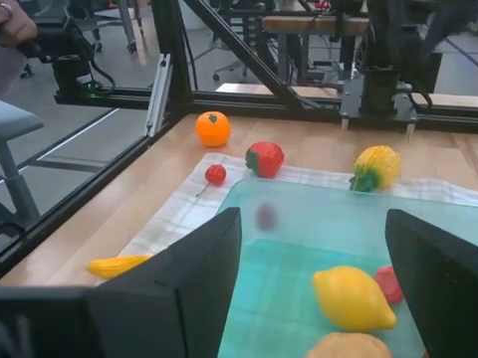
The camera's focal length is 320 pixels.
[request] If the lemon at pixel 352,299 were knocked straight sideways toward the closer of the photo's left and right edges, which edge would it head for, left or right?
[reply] right
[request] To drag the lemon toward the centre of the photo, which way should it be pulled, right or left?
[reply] left
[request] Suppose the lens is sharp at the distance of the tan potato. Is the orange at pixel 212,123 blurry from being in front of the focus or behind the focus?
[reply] behind the focus
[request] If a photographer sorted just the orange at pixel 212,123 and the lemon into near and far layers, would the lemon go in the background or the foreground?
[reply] the foreground
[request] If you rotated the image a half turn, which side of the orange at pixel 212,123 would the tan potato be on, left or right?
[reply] left
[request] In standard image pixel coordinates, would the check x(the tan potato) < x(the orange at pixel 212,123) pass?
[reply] no
